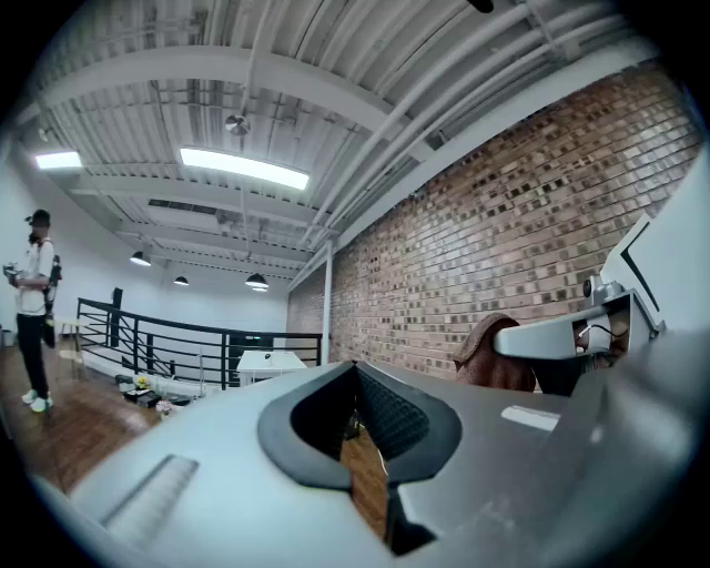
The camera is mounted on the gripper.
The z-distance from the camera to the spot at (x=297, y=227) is 3278 mm.
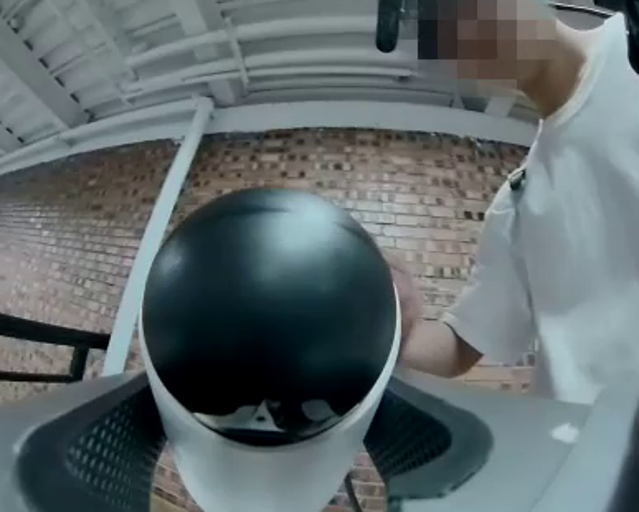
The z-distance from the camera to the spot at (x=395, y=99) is 1822 mm.
